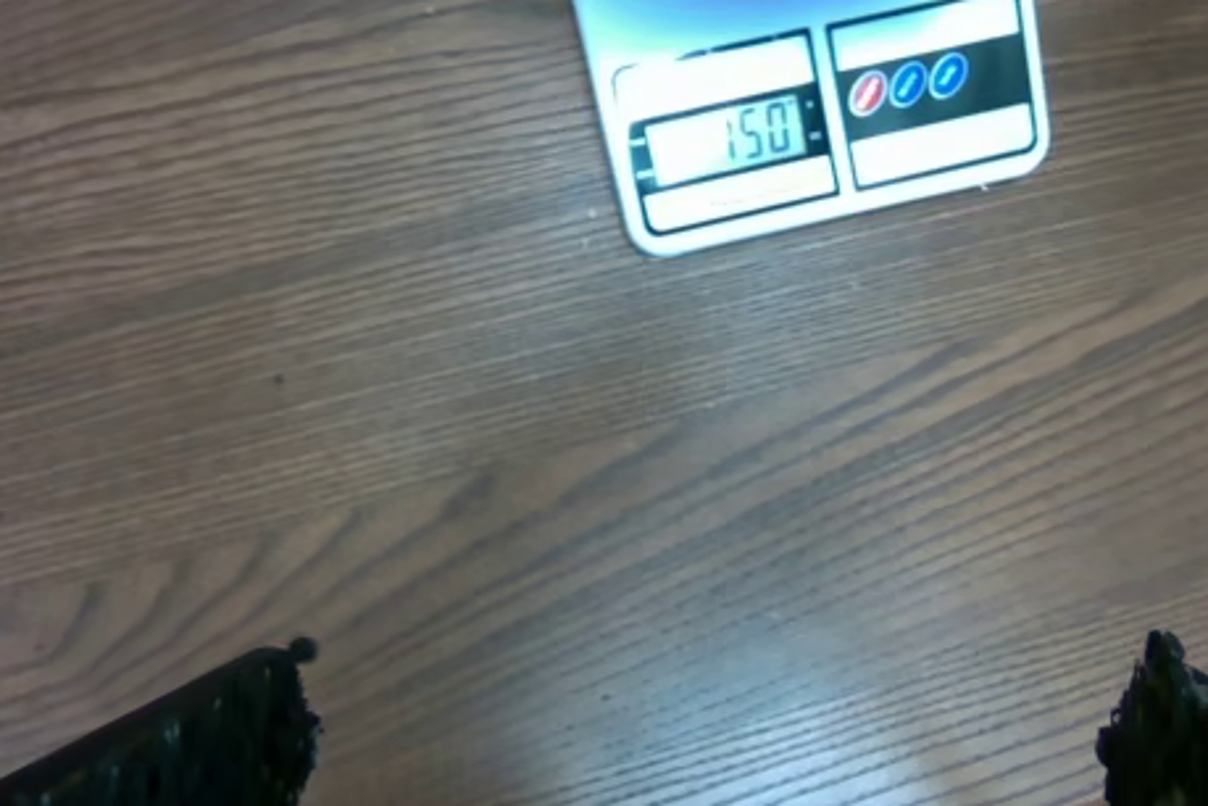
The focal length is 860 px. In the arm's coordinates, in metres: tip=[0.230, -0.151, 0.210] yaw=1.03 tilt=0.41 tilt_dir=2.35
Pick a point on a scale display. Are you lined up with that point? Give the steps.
Scale display: at (740, 135)
Where the gripper would land: (659, 450)
Error right in the picture ≈ 0.026 m
Error up in the picture ≈ 0.110 m
Picture right, in the arm's axes = (cos(yaw), sin(yaw)) = (cos(1.03), sin(1.03)) = (0.515, 0.857)
Picture up, in the arm's axes = (-sin(yaw), cos(yaw)) = (-0.857, 0.515)
Move = error right * picture right + error up * picture up = 0.026 * (0.515, 0.857) + 0.110 * (-0.857, 0.515) = (-0.081, 0.079) m
New position = tip + move = (0.230, -0.151) + (-0.081, 0.079) = (0.149, -0.072) m
Distance to move = sqrt((-0.081)^2 + 0.079^2) = 0.113 m
Lined up (within 0.02 m)? 0.113 >= 0.02, so no
